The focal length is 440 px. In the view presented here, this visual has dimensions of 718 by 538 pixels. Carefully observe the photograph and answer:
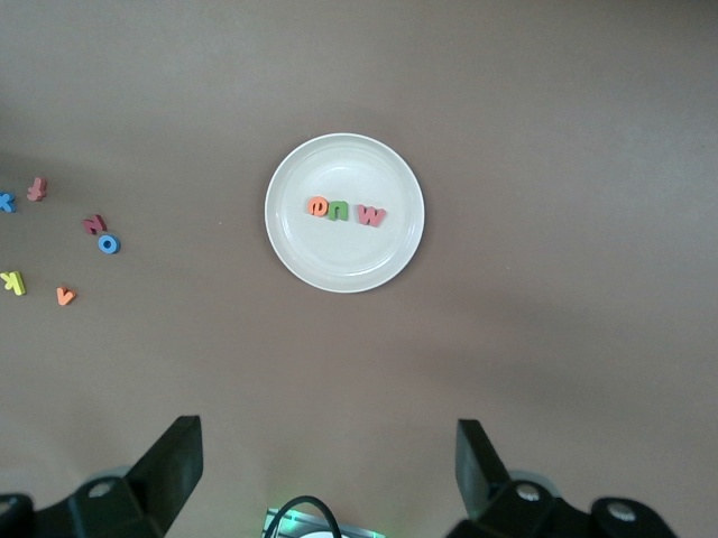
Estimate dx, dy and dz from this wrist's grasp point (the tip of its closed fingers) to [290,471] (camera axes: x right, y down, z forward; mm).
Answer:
(-100, 249, 501)

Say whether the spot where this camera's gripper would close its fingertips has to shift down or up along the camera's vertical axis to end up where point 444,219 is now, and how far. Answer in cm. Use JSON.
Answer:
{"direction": "up", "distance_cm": 12.6}

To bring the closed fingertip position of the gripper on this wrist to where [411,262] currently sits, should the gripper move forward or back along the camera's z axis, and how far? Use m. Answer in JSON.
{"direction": "forward", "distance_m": 0.412}

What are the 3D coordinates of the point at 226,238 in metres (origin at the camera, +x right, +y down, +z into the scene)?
(-0.182, -0.044, 0.581)

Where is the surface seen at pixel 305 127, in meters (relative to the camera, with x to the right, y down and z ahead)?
(-0.070, -0.179, 0.541)

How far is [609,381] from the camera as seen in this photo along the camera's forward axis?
601 millimetres

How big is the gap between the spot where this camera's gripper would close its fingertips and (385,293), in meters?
0.43

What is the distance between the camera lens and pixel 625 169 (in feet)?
1.75

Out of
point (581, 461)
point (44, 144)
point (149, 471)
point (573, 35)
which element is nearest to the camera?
point (149, 471)

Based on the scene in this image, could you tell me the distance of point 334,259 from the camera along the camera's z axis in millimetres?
576

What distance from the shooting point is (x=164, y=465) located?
0.397 feet

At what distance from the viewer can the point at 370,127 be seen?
537 millimetres

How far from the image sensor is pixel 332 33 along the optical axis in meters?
0.51

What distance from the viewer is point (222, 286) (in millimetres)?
599

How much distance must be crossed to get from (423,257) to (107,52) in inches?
18.57

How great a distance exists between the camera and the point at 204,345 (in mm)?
622

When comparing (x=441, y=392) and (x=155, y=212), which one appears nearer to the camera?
(x=155, y=212)

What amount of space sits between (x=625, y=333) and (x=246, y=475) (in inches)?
23.33

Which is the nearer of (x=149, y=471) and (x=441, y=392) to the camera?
(x=149, y=471)

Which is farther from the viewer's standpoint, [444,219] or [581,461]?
[581,461]

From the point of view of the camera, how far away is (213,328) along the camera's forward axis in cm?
61.5

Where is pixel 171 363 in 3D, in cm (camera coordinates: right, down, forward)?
(-27.9, 13.6, 63.2)

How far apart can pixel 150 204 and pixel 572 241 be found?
556 mm

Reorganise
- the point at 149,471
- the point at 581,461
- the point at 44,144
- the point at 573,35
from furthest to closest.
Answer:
the point at 581,461 > the point at 44,144 > the point at 573,35 > the point at 149,471

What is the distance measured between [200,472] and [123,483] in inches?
1.61

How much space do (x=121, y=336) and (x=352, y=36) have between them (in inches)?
20.36

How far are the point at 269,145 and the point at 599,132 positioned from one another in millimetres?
408
